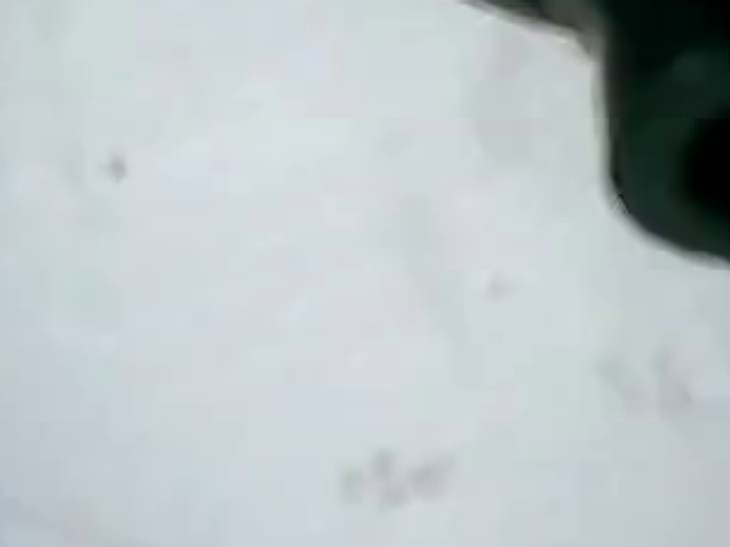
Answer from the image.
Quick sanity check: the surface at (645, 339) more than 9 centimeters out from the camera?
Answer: Yes
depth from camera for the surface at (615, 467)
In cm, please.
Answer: 22.5
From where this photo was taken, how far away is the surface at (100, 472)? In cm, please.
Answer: 23.0
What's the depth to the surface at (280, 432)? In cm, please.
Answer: 22.6
